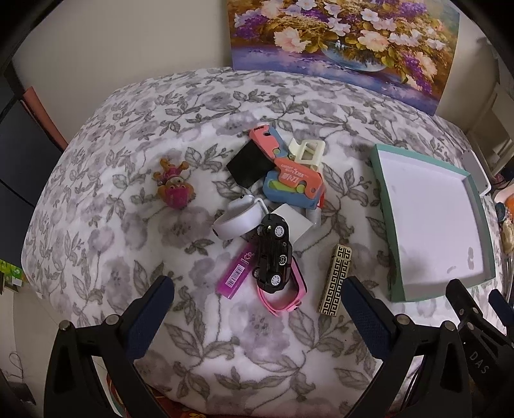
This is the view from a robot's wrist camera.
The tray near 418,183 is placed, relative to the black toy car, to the right in this shot.
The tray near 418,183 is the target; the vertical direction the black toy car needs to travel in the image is up.
